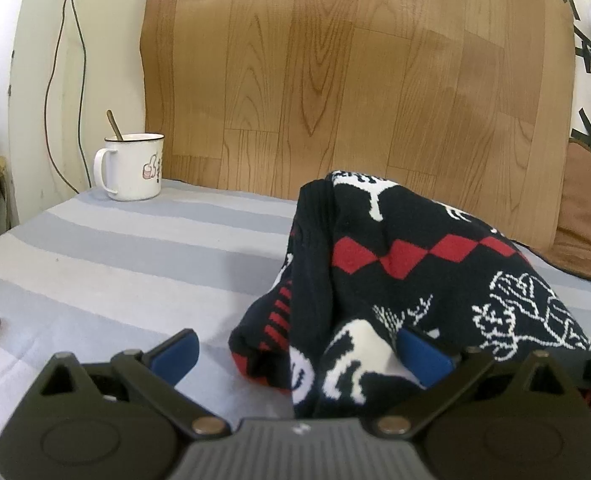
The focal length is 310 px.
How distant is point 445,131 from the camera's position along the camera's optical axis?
440 millimetres

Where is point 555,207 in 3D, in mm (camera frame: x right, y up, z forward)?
(487, 72, 448)

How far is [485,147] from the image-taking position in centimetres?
44.2

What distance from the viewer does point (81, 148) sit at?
491 millimetres

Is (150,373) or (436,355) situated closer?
(150,373)

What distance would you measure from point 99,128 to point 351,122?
0.445 meters

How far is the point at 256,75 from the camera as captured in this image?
1.390ft

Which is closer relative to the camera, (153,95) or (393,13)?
(393,13)

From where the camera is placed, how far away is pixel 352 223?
18.0cm

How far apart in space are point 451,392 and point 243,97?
0.468 m

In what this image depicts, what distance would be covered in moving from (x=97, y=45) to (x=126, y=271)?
18.48 inches

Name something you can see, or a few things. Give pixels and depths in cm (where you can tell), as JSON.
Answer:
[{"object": "dark knitted garment", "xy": [397, 273]}, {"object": "white enamel mug", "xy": [133, 168], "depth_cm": 37.3}, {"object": "wood-grain backboard", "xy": [357, 75], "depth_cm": 41.6}, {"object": "striped grey-and-white tabletop", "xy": [133, 264], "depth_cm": 25.7}]

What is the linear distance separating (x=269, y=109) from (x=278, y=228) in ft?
0.663

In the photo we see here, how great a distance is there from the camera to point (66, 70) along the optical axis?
1.379ft

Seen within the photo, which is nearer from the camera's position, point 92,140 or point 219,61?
point 219,61

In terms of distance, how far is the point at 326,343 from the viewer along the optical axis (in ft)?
0.454

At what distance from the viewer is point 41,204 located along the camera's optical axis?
18.25 inches

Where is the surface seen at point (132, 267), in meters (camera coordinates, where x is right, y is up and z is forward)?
(-0.143, -0.022, 0.252)
